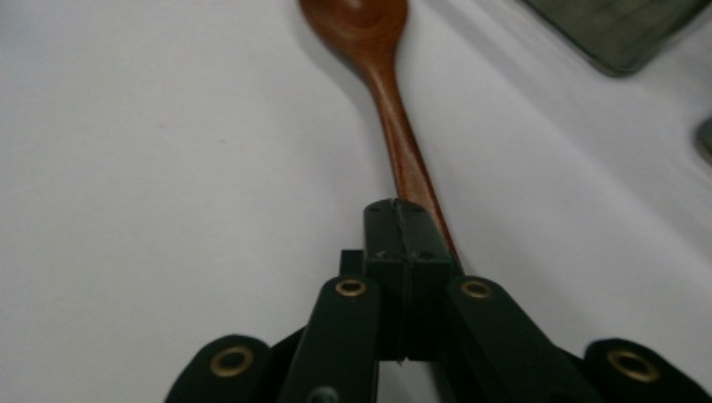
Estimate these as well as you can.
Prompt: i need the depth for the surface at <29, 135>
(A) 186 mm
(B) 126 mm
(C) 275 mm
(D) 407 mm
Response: B

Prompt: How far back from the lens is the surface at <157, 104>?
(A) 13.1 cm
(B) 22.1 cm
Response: A

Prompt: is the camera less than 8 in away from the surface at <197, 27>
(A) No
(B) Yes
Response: B

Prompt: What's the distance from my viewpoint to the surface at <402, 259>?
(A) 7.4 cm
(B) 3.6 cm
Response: A

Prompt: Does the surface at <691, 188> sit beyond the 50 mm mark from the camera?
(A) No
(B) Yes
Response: B

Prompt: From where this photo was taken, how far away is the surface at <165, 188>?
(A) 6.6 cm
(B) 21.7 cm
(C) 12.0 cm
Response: C

